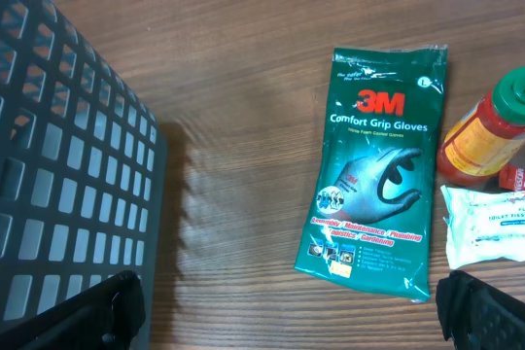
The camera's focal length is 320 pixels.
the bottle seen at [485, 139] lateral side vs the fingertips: right
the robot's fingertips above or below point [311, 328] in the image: above
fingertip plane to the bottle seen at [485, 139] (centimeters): 17
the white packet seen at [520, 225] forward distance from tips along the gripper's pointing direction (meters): 0.18
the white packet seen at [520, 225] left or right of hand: right
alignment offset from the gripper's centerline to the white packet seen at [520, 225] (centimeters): 21 right / 10 down
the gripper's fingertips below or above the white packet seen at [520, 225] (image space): below
